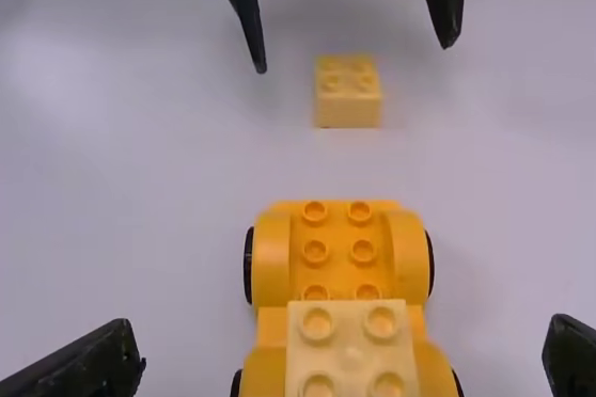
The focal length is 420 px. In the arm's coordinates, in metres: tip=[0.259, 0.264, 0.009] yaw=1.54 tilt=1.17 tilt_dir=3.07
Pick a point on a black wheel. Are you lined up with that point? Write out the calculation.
Black wheel: at (236, 380)
Spot straight below the gripper: (338, 356)
Gap right in the image: about -0.027 m
Gap up in the image: about -0.002 m
Image right, in the arm's axes = (cos(yaw), sin(yaw)) = (cos(1.54), sin(1.54)) = (0.031, 1.000)
Image up, in the arm's axes = (-sin(yaw), cos(yaw)) = (-1.000, 0.031)
Move = gap right * image right + gap up * image up = -0.027 * (0.031, 1.000) + (-0.002) * (-1.000, 0.031) = (0.001, -0.027) m
Target = tip + move = (0.259, 0.264) + (0.001, -0.027) = (0.260, 0.237) m
Length of the move = sqrt(0.001^2 + (-0.027)^2) = 0.027 m
Lined up (within 0.02 m)? 0.027 >= 0.02, so no
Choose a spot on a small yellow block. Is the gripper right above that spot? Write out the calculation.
Small yellow block: at (348, 97)
Spot straight below the gripper: (338, 356)
Gap right in the image: about 0.006 m
Gap up in the image: about 0.127 m
Image right, in the arm's axes = (cos(yaw), sin(yaw)) = (cos(1.54), sin(1.54)) = (0.031, 1.000)
Image up, in the arm's axes = (-sin(yaw), cos(yaw)) = (-1.000, 0.031)
Move = gap right * image right + gap up * image up = 0.006 * (0.031, 1.000) + 0.127 * (-1.000, 0.031) = (-0.127, 0.010) m
Target = tip + move = (0.259, 0.264) + (-0.127, 0.010) = (0.132, 0.274) m
Length of the move = sqrt((-0.127)^2 + 0.010^2) = 0.127 m
Lined up (within 0.02 m)? 0.127 >= 0.02, so no
